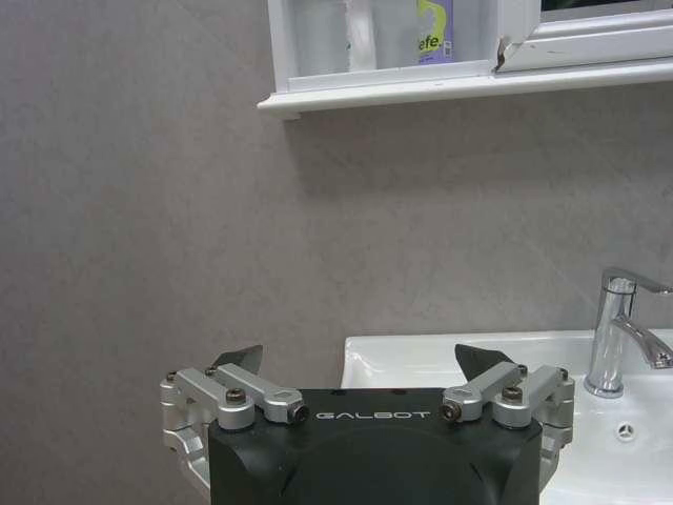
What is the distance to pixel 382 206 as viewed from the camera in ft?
2.18

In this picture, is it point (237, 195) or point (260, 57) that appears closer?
point (260, 57)

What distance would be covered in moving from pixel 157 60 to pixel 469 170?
521 mm

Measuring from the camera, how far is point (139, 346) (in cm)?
78.1

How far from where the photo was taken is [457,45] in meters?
0.59

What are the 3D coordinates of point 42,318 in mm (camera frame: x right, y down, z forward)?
(-569, 117, 790)

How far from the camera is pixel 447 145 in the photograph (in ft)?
2.07

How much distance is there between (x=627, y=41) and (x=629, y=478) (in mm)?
568

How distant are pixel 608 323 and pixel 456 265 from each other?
0.23 meters

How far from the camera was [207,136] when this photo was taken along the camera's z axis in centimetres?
67.0

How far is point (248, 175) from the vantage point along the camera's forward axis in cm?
67.8

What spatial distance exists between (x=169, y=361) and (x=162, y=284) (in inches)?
6.03

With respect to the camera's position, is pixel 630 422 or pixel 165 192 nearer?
pixel 630 422

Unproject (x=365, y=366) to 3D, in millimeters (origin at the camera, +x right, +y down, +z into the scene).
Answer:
(44, 179, 681)

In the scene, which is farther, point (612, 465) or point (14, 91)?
point (14, 91)

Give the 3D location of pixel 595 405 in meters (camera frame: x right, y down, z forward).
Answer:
(0.377, 0.217, 0.602)

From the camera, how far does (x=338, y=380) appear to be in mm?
750

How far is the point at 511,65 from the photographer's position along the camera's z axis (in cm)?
49.6

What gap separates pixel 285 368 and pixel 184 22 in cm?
59.5

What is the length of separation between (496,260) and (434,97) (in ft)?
0.95

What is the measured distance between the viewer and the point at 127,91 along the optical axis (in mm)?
666
